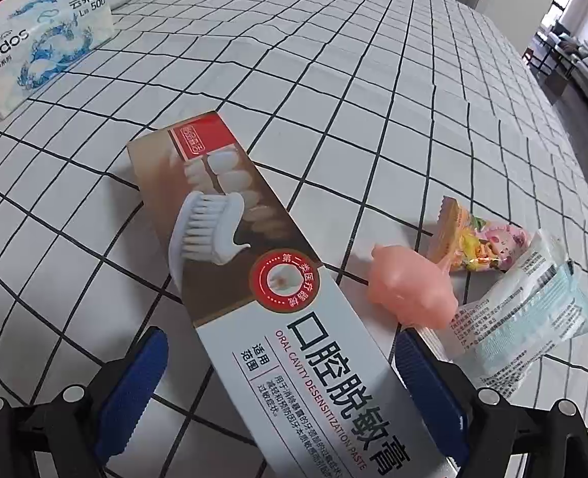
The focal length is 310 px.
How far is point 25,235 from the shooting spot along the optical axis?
0.142 m

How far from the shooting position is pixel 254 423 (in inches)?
3.38

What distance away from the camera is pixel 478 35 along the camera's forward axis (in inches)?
17.09

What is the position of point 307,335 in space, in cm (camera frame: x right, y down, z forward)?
(0.5, 3.2, 10.2)

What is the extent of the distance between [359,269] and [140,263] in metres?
0.115

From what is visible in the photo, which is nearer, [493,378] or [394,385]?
[394,385]

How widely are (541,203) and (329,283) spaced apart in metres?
0.246

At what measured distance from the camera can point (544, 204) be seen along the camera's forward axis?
220 mm

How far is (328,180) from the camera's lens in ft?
0.622

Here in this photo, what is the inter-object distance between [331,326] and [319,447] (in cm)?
4.2

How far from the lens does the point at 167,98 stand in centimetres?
21.0

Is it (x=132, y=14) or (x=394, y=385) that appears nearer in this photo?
(x=394, y=385)

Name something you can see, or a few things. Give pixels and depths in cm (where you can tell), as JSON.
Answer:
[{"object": "long toothpaste box", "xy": [282, 313], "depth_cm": 10.5}, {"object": "candy wrapper", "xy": [481, 244], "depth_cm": 16.4}, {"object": "pale blue packet", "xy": [524, 318], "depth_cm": 12.4}, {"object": "pink pig toy", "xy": [412, 287], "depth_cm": 13.1}, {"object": "checked tablecloth", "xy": [333, 83], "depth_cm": 24.2}, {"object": "tissue pack", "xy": [37, 38]}]

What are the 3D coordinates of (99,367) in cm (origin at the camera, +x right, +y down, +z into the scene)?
(-9.3, 6.1, 11.9)

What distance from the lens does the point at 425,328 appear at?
0.150 m

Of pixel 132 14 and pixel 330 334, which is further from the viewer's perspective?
pixel 132 14

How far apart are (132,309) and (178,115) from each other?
141mm

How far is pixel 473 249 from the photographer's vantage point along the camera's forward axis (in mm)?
162
